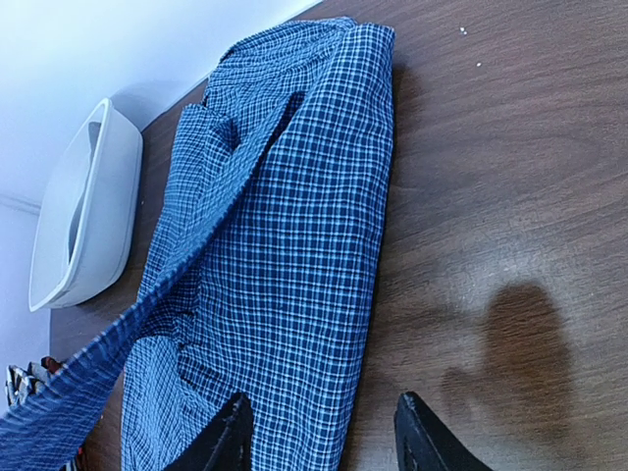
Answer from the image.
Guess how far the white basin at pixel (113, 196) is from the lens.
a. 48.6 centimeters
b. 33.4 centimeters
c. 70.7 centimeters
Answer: b.
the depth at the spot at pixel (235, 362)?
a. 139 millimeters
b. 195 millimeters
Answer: b.
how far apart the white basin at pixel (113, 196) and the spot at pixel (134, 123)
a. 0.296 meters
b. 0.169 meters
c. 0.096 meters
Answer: b.
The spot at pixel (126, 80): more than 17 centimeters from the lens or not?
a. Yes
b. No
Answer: a.
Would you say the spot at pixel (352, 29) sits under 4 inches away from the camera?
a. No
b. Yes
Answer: a.
